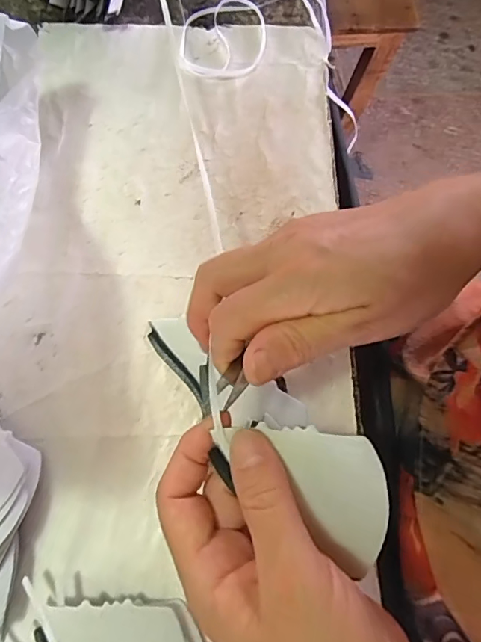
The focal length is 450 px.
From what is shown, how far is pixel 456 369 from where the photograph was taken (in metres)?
0.384

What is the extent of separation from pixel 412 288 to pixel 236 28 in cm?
29.5

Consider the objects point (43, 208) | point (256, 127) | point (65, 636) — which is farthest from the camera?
point (256, 127)

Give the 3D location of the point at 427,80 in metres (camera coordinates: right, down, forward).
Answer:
(0.535, -0.693, 1.278)

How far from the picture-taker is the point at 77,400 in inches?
11.46

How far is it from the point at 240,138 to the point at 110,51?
0.140 meters

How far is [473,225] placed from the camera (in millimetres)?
211

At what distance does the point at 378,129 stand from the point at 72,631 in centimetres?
127.1

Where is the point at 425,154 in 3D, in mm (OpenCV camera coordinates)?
(492, -451, 1219)

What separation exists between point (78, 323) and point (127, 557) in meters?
0.142

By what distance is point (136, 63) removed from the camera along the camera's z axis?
1.137ft

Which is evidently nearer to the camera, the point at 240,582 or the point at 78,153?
the point at 240,582

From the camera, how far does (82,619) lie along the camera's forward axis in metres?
0.251

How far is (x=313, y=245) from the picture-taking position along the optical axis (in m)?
0.213

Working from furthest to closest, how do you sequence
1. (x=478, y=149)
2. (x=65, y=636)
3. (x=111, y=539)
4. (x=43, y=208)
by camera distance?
(x=478, y=149) → (x=43, y=208) → (x=111, y=539) → (x=65, y=636)

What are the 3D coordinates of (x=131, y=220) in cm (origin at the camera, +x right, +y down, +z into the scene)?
(-8.0, -7.4, 32.0)

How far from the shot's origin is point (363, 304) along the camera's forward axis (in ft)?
0.667

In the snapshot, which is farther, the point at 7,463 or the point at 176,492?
the point at 7,463

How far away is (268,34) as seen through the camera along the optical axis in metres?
0.364

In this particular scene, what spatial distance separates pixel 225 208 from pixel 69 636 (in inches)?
10.53

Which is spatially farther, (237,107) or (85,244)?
(237,107)

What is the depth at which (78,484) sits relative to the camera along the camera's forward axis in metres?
0.281

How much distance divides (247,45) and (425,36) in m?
1.237
